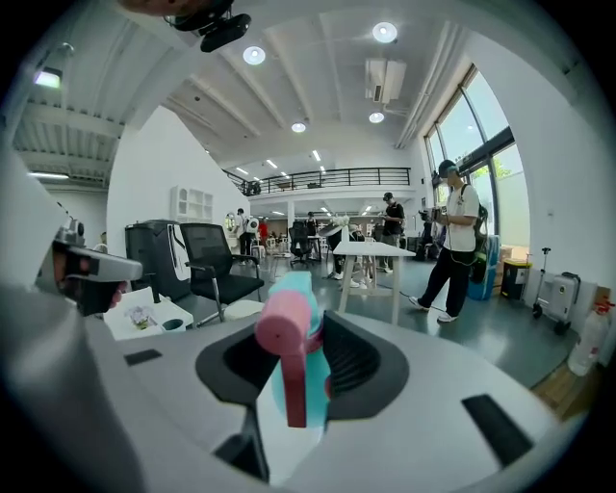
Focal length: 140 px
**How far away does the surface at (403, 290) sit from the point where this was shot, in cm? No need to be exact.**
Roughly 190 centimetres from the viewpoint.

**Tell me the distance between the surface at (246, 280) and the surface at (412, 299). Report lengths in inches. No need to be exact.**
About 74 inches apart.

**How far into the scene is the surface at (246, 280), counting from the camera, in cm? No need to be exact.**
Looks like 122 centimetres.

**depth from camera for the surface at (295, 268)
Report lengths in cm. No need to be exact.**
It's about 345 centimetres away.

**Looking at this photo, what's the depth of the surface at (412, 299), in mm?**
Maybe 1485 millimetres.

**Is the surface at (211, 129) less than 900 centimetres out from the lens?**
yes

